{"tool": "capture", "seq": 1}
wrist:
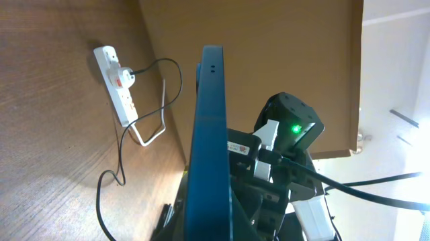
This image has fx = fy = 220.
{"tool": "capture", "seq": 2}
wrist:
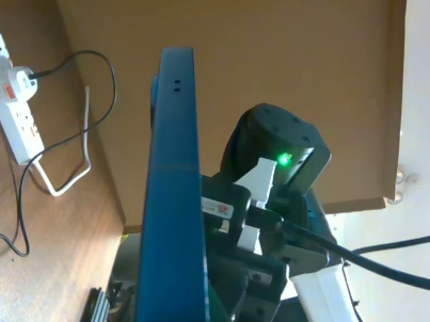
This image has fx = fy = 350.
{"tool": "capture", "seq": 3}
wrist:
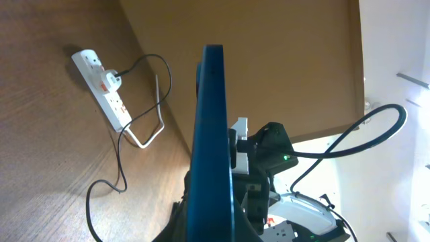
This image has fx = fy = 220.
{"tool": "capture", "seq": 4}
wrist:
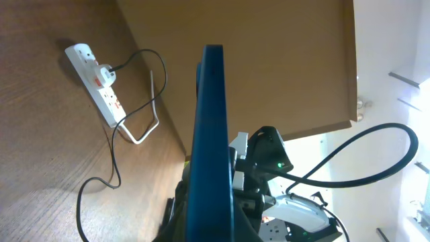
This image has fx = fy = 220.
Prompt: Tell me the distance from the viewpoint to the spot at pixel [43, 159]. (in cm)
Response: approx. 35.7 centimetres

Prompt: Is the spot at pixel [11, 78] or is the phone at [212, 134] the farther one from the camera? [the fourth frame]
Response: the spot at pixel [11, 78]

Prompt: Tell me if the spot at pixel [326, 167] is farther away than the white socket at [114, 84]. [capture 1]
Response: yes

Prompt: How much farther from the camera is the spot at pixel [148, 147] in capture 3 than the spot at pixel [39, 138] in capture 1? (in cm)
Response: 34.8 centimetres

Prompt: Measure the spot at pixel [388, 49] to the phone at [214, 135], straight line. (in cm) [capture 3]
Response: approx. 304.3 centimetres

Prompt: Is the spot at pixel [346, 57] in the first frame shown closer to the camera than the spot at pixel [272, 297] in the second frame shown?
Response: no

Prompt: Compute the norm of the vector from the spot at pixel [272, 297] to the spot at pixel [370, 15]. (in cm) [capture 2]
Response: approx. 78.0 centimetres

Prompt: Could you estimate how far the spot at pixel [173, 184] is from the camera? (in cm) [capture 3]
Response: approx. 78.9 centimetres

